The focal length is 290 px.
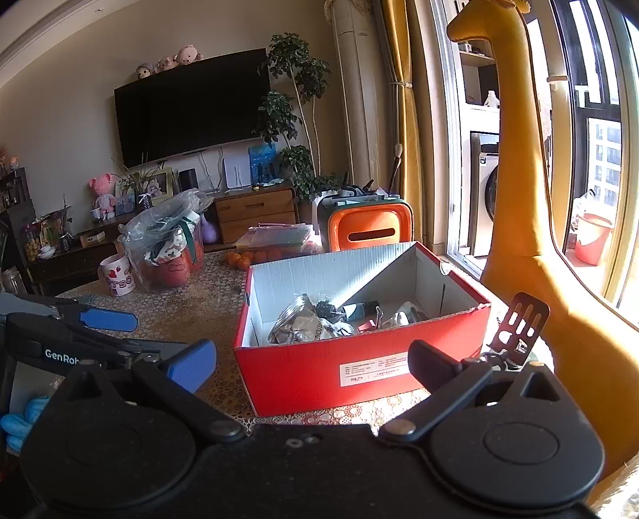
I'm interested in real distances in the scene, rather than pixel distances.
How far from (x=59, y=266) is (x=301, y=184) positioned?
2.105 m

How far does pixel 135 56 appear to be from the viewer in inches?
60.29

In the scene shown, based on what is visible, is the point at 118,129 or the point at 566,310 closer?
the point at 566,310

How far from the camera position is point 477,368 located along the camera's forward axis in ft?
0.260

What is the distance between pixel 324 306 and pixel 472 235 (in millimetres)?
1703

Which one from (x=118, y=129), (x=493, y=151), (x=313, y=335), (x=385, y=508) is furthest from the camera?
(x=118, y=129)

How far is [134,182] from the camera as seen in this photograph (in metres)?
1.899

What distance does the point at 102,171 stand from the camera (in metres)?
1.876

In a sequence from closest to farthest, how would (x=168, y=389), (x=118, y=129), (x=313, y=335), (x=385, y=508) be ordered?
(x=385, y=508) < (x=168, y=389) < (x=313, y=335) < (x=118, y=129)

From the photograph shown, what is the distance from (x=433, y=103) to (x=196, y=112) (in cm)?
155.5

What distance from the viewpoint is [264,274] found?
0.463m

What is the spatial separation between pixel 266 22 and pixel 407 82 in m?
1.137

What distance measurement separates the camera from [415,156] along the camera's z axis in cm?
158.7

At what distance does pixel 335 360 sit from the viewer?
0.930 ft

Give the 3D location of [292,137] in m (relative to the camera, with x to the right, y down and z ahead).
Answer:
(-0.138, -0.932, 1.908)

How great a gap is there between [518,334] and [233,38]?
2.346 meters

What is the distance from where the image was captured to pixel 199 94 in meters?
1.711

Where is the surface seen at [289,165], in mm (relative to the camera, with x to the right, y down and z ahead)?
(-160, -726, 1929)

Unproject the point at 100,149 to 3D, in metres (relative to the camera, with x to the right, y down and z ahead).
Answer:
(-1.714, -0.996, 1.795)

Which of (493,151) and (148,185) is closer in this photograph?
(493,151)

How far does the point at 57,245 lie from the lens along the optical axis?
1.844 metres

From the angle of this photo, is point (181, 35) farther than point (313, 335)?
Yes

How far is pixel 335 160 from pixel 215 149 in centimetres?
89.4
